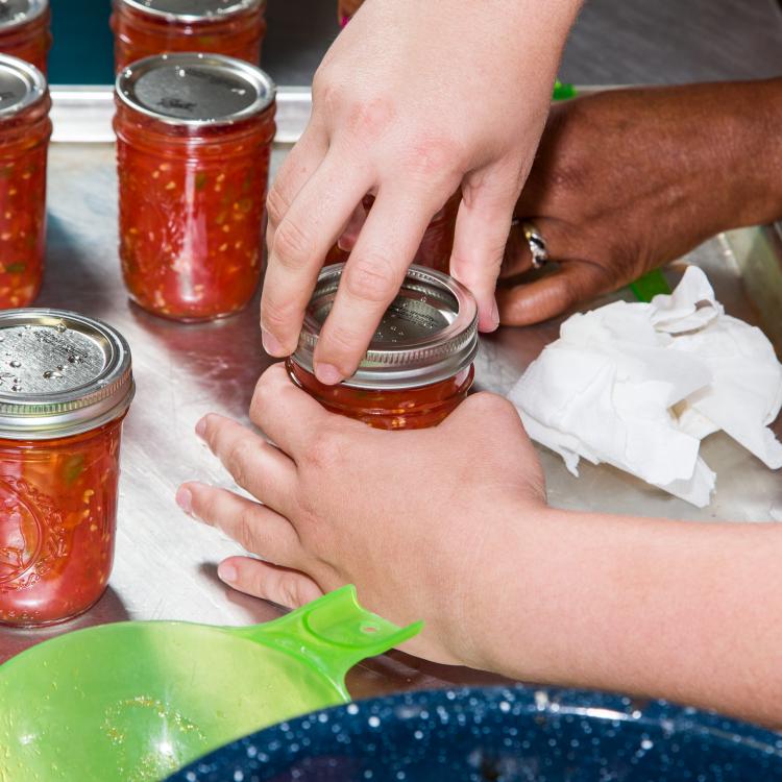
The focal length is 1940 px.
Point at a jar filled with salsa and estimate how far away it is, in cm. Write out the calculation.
Location: (193, 182)
Edges: (189, 320), (195, 53)
Size in the image = √((195 - 189)² + (320 - 53)²) = 267 px
True size ≈ 12.1 cm
Distance = focal length × true size / size in the image = 1940 × 12.1 / 267 = 87.9 cm
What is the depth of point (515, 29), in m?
0.752
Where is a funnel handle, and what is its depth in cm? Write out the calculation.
Location: (333, 633)
Edges: (245, 633), (416, 633)
Size in the image = 416 - 245 = 171 px
True size ≈ 5.8 cm
Distance = focal length × true size / size in the image = 1940 × 5.8 / 171 = 65.8 cm
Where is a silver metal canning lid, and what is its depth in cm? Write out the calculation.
Location: (404, 331)
Edges: (301, 333), (477, 331)
Size in the image = √((477 - 301)² + (333 - 331)²) = 176 px
True size ≈ 6.8 cm
Distance = focal length × true size / size in the image = 1940 × 6.8 / 176 = 75.0 cm
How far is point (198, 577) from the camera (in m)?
0.759
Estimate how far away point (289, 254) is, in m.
0.734
